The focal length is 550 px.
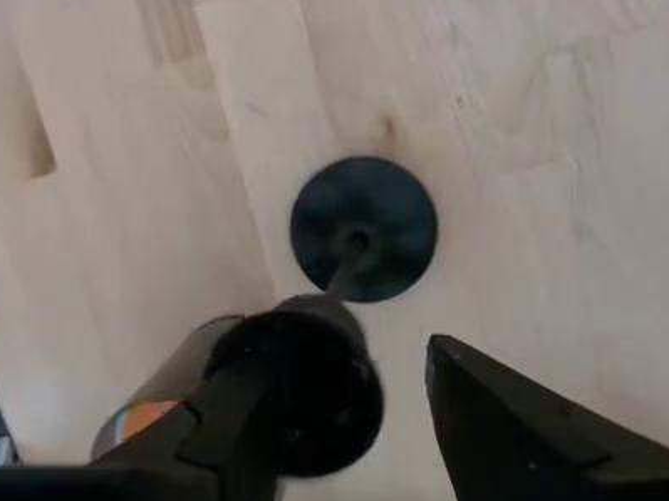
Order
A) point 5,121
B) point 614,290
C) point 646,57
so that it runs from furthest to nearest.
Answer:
point 5,121 > point 614,290 > point 646,57

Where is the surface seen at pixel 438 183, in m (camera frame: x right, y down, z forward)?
(0.046, -0.030, 0.249)

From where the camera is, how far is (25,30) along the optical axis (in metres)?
0.26

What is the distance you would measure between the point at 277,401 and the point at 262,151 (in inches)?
7.25

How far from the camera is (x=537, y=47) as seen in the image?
23.2 cm

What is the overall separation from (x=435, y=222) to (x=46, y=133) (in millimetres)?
199

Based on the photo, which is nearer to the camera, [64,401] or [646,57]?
[646,57]

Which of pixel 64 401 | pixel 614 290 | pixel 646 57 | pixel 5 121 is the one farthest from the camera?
pixel 64 401

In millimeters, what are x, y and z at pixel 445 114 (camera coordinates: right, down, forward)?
(48, -59, 243)

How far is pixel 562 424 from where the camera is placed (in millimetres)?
69

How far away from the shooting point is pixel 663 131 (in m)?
0.23

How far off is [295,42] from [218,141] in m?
0.06

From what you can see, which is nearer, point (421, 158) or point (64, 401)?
point (421, 158)

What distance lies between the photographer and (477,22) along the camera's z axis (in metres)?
0.23

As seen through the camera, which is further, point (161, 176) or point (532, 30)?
point (161, 176)

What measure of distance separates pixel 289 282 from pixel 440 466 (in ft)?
0.40

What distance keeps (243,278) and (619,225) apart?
0.17 metres

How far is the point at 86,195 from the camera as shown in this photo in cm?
27.3

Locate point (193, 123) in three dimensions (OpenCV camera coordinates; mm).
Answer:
(-68, -61, 258)

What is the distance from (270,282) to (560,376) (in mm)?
145

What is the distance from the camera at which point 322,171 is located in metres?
0.25

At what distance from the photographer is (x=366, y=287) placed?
9.94 inches

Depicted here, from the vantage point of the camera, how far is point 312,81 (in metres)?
0.25
